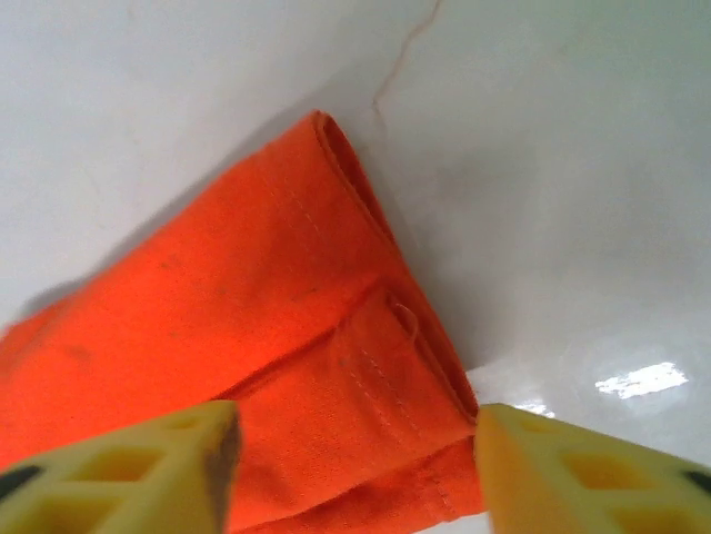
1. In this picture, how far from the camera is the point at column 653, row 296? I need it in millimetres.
118 mm
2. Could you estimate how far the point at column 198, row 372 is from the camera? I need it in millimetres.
119 mm
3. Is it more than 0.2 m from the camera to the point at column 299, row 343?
no
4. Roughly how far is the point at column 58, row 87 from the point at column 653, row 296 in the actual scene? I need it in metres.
0.208 m
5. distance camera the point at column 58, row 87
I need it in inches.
6.3 in
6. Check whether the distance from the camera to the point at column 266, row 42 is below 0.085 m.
no
